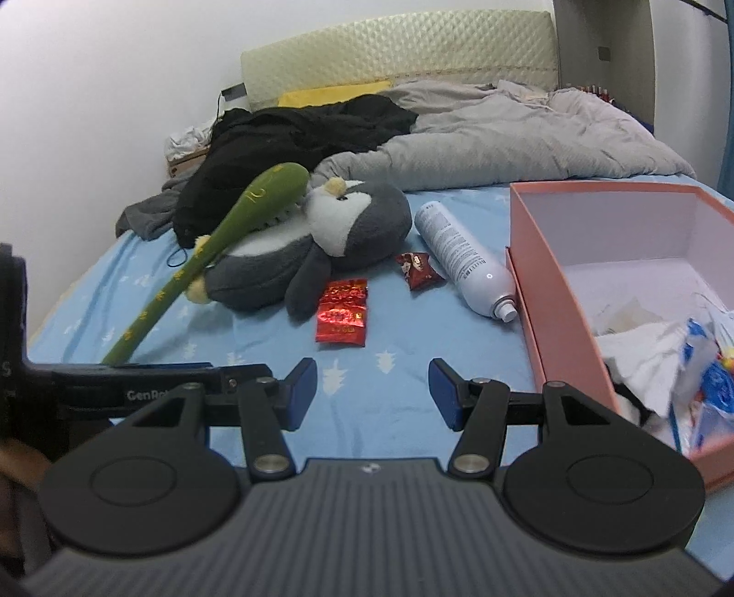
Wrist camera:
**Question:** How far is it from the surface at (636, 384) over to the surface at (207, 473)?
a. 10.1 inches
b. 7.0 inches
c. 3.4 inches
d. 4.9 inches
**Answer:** a.

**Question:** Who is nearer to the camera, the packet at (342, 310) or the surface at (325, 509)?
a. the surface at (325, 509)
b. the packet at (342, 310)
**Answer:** a.

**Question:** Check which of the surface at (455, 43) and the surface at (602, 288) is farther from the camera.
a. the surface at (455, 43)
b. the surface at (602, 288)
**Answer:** a.

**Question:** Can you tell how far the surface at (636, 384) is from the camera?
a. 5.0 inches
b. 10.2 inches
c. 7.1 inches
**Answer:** c.

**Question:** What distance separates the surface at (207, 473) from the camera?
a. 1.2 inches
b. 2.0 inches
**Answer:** b.

